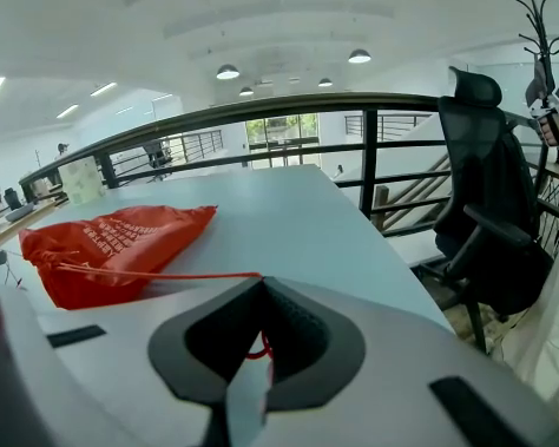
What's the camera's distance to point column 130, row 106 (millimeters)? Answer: 3456 millimeters
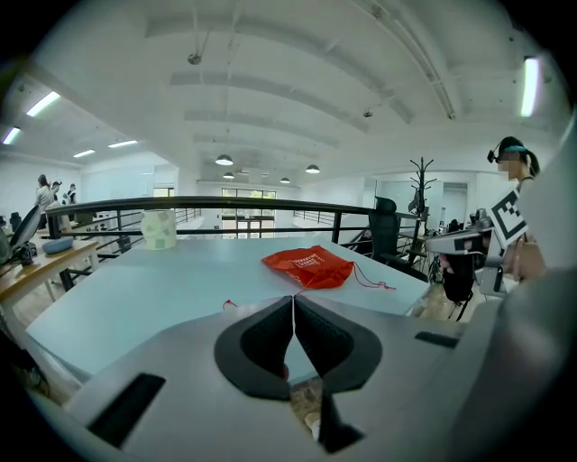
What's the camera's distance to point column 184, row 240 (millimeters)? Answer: 684 millimeters
